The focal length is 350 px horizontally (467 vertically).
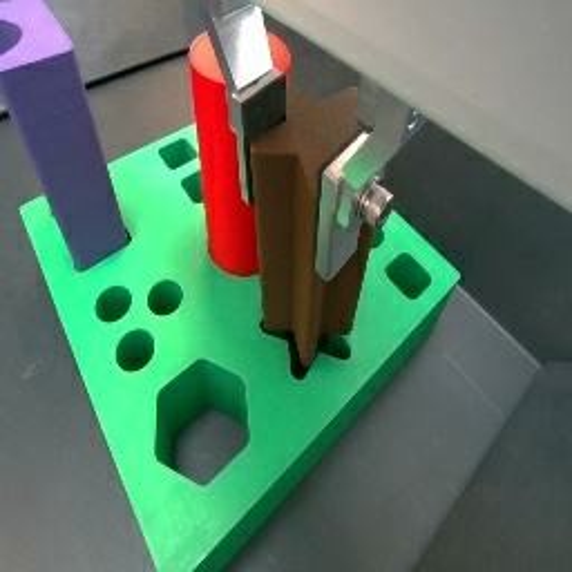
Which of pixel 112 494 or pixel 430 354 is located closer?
pixel 112 494

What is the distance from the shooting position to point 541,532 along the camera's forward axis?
177 mm

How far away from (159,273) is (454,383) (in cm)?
22.1

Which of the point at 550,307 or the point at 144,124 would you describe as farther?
the point at 144,124

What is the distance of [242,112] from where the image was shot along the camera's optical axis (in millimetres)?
129

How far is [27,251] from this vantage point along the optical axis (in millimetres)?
297

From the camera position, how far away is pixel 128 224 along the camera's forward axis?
0.25 m

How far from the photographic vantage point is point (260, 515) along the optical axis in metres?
0.19

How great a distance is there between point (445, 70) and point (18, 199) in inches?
15.02

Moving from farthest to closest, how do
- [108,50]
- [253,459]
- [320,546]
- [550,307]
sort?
1. [108,50]
2. [550,307]
3. [320,546]
4. [253,459]

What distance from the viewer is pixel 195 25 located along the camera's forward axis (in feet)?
1.59

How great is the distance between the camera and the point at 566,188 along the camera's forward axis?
0.06m

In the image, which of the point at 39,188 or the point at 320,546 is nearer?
the point at 320,546

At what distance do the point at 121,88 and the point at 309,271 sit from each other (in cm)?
39.4

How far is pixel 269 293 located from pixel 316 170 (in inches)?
2.72

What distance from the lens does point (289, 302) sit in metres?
0.19

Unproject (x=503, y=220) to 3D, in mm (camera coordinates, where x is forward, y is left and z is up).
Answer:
(268, -174, 38)

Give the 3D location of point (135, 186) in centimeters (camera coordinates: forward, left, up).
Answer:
(27.0, 11.2, 5.8)

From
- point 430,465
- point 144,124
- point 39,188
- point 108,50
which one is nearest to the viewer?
point 430,465

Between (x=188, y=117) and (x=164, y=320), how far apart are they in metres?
0.26

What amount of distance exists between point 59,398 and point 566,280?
361 millimetres

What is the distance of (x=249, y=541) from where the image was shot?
0.20 m

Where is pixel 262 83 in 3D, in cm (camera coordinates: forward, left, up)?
(13.1, 0.6, 5.7)
